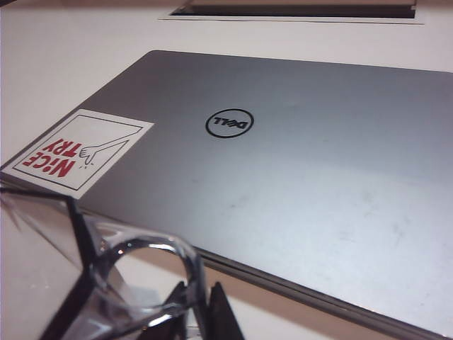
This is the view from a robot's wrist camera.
Q1. With left and right reversed by mistake, which of the laptop or the round logo would be picked as 'the one on the left'?
A) the laptop
B) the round logo
A1. A)

Q2. From the wrist camera's view, on which side of the gripper, left or right, could another object sit without sharing the laptop's side?
A) left
B) right
A2. A)

